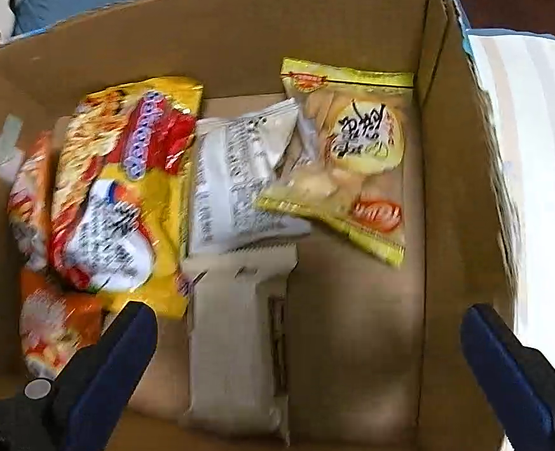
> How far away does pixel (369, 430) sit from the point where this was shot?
193 mm.
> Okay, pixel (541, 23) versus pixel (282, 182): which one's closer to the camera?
Pixel (282, 182).
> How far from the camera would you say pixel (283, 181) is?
208 mm.
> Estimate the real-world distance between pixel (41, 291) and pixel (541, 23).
1489 mm.
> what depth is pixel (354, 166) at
196 mm.
